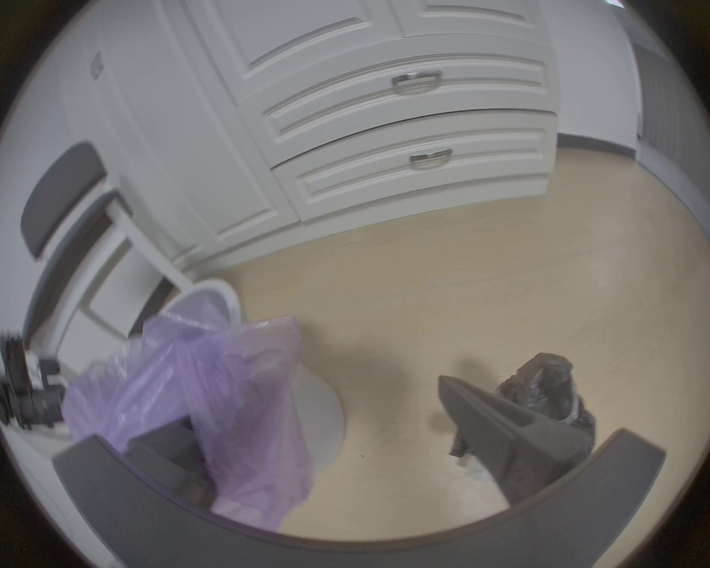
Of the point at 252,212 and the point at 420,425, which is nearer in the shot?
the point at 420,425

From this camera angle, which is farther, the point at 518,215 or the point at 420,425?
the point at 518,215

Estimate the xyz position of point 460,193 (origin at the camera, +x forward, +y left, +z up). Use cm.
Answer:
(47.2, -29.8, 25.9)

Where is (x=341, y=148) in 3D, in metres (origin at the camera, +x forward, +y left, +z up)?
(0.399, 0.033, 0.326)

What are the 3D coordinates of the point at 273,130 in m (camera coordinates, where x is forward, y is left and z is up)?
(0.357, 0.193, 0.366)

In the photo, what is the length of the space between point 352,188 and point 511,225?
0.43 m

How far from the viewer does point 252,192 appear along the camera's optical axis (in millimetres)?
483

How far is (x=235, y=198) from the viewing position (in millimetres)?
493

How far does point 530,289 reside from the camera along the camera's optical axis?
11.08 inches

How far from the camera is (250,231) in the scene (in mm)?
589

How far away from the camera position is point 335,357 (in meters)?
0.33

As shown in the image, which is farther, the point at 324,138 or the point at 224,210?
the point at 224,210

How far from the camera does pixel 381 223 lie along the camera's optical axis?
1.856 feet

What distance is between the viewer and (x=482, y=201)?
48.2 centimetres

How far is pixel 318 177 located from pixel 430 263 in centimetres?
35.6

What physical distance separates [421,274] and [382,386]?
0.776 feet

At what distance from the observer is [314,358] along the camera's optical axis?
0.34 meters

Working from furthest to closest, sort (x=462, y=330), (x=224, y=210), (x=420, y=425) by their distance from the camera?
(x=224, y=210), (x=462, y=330), (x=420, y=425)

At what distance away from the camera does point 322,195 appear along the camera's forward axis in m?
0.50

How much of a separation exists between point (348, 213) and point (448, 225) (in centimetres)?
28.5

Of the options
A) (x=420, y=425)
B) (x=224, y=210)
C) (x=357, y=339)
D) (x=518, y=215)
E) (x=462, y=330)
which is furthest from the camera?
(x=224, y=210)

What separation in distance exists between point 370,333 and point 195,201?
2.223ft

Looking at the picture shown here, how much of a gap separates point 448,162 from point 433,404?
0.52 meters
